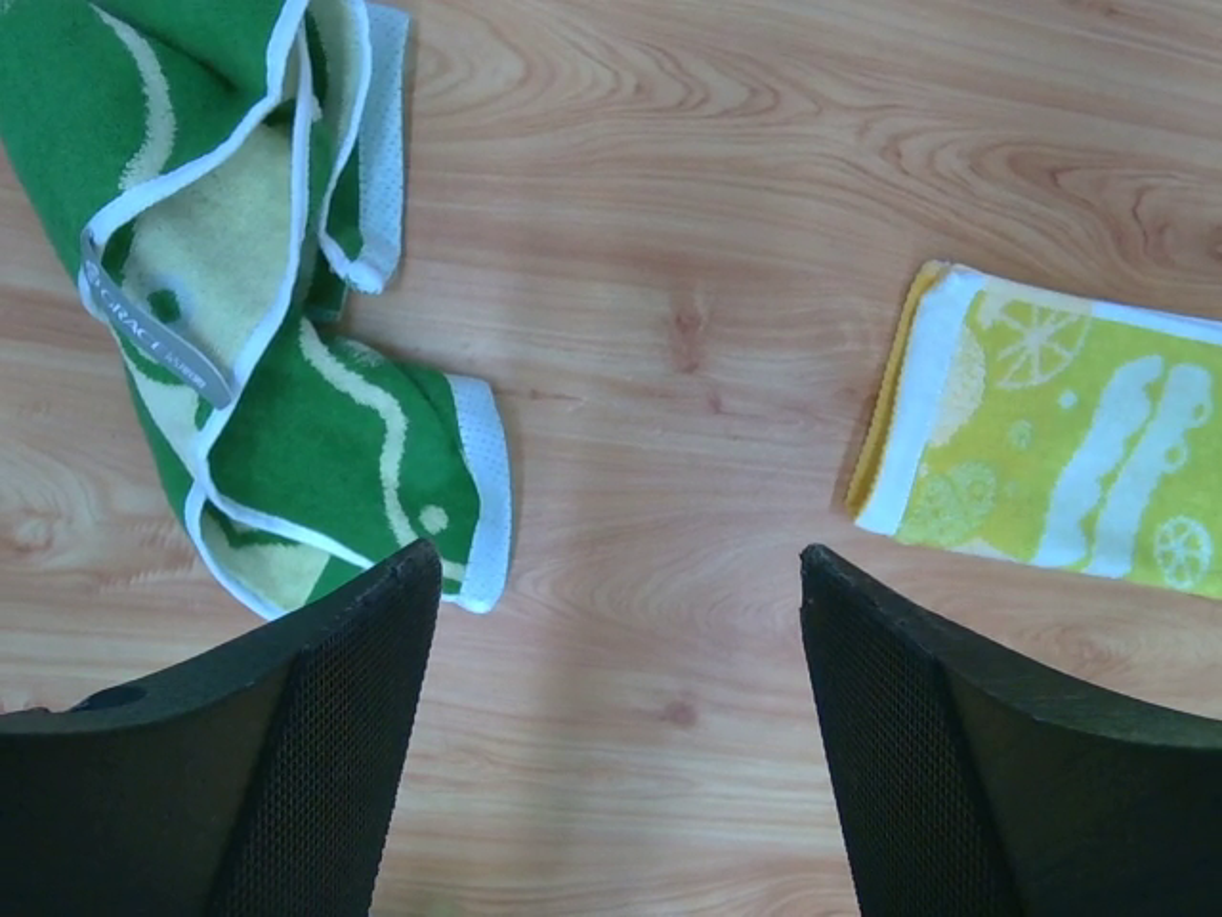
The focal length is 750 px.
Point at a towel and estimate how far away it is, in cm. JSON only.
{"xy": [1045, 434], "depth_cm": 32.4}
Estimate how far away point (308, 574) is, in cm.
30.7
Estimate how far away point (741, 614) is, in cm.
33.4
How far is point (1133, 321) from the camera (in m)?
0.321
